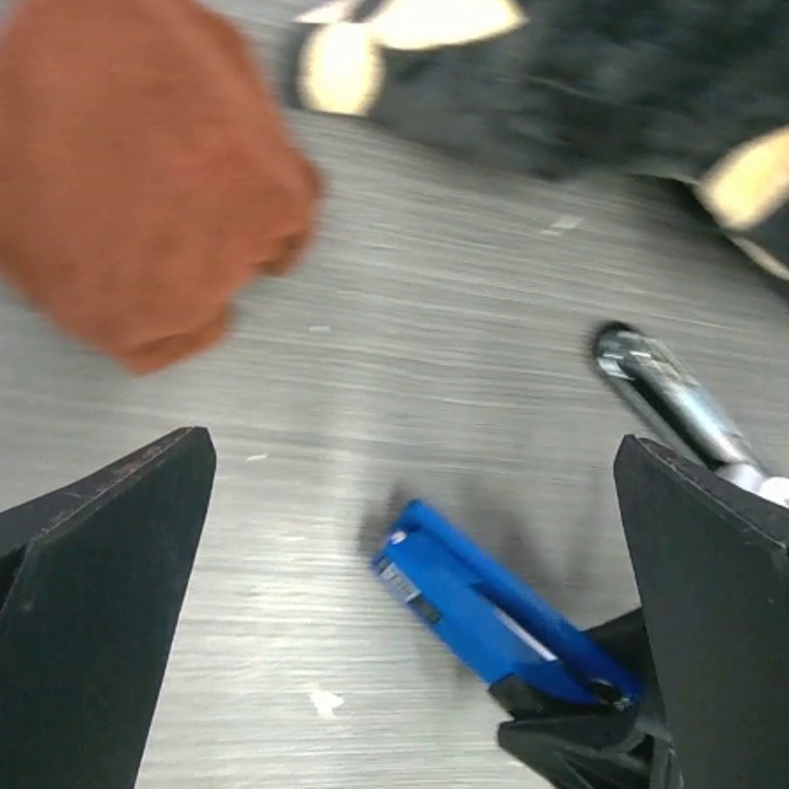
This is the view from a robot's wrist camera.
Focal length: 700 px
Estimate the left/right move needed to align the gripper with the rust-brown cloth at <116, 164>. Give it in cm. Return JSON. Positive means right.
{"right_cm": -12.1}
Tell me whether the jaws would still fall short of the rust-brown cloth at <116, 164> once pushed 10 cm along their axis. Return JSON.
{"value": true}
